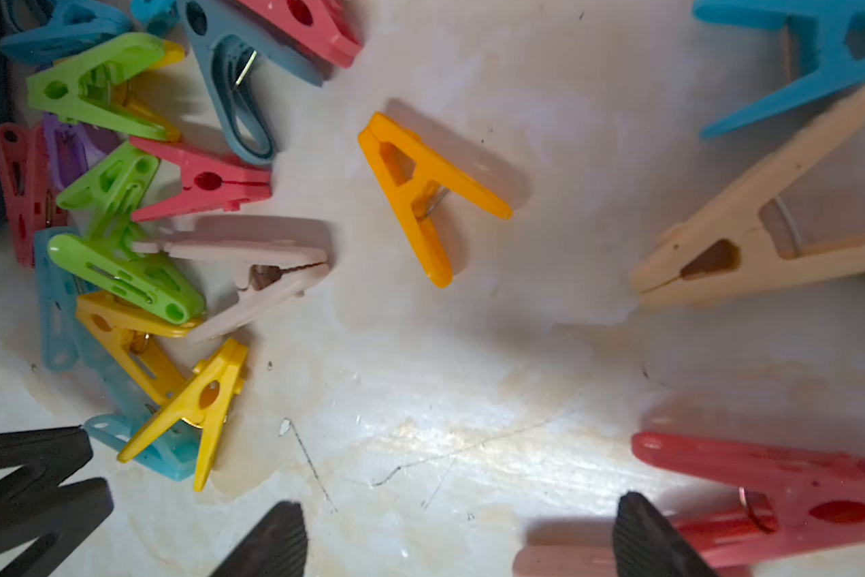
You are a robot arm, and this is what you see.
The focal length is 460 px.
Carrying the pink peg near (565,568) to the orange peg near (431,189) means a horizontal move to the left in the frame.
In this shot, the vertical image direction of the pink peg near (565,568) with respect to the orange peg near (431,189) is down.
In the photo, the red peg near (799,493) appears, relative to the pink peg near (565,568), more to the right.
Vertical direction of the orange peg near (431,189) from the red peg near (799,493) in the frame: up
